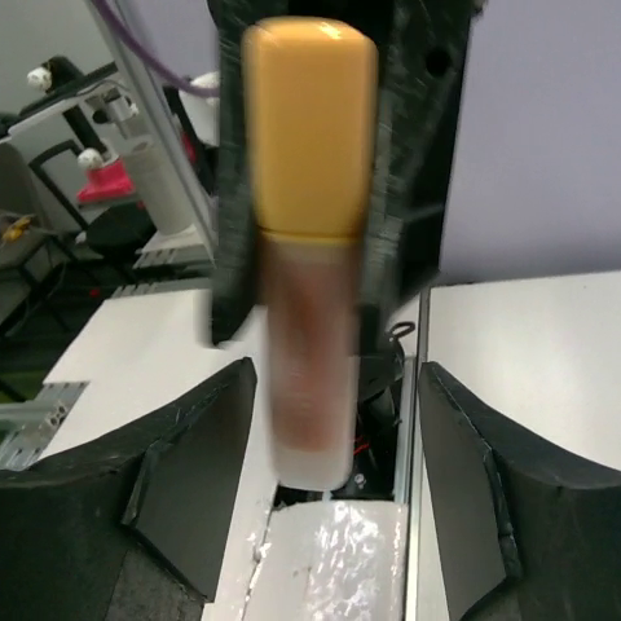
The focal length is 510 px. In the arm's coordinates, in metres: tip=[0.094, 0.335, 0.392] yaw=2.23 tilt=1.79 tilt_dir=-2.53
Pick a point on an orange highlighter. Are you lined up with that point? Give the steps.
Orange highlighter: at (309, 67)
Where the gripper would land if it went straight down: (334, 372)
Gap right in the image ~ 0.015 m, ignoring height (the point only appears left of the landing spot because of the viewpoint)
Gap up in the image ~ -0.004 m
Image right, in the arm's axes = (cos(yaw), sin(yaw)) = (cos(2.23), sin(2.23)) = (-0.612, 0.790)
Image up, in the arm's axes = (-sin(yaw), cos(yaw)) = (-0.790, -0.612)
Move = gap right * image right + gap up * image up = 0.015 * (-0.612, 0.790) + (-0.004) * (-0.790, -0.612) = (-0.006, 0.014) m
Goal = tip + move = (0.094, 0.335) + (-0.006, 0.014) = (0.088, 0.349) m
Distance to move = sqrt((-0.006)**2 + 0.014**2) = 0.015 m
Lined up (within 0.02 m)? 0.015 < 0.02, so yes
